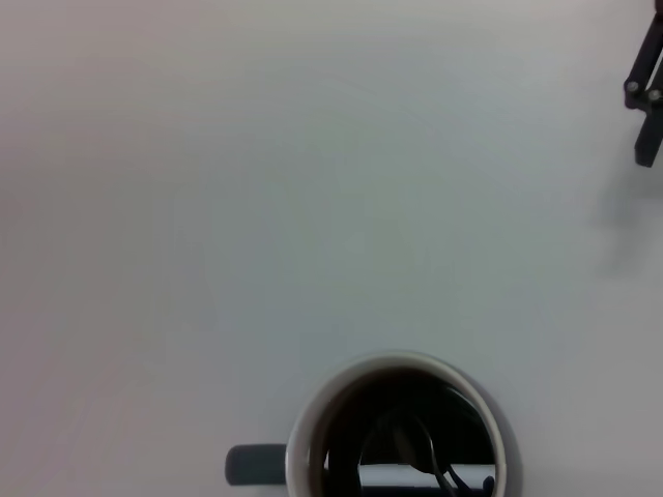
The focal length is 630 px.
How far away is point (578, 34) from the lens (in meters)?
0.365

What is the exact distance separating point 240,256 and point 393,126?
0.388ft

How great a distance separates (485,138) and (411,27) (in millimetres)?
92

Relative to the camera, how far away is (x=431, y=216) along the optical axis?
349 mm

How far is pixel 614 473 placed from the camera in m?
0.284

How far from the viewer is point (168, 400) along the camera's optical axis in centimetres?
35.1

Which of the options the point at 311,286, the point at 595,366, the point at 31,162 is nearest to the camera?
the point at 595,366

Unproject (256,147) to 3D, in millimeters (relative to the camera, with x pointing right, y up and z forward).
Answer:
(-42, 65, 393)

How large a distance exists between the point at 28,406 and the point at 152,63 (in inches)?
9.30

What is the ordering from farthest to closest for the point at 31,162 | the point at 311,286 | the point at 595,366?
the point at 31,162
the point at 311,286
the point at 595,366

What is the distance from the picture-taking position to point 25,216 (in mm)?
419

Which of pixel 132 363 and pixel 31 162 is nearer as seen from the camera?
pixel 132 363

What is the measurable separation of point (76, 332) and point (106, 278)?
37 mm

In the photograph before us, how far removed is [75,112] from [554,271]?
0.330 m

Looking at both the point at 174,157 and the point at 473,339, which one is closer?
the point at 473,339

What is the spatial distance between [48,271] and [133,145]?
3.82 inches

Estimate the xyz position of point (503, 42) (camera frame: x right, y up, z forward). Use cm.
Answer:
(10.6, 12.3, 37.5)

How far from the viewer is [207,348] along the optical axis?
0.356 metres

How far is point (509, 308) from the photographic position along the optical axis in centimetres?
32.2

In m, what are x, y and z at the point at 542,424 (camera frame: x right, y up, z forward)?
(0.102, -0.081, 0.299)

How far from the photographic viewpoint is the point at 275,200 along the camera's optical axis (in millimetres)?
377

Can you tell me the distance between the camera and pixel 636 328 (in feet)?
0.995

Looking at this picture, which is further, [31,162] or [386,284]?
[31,162]
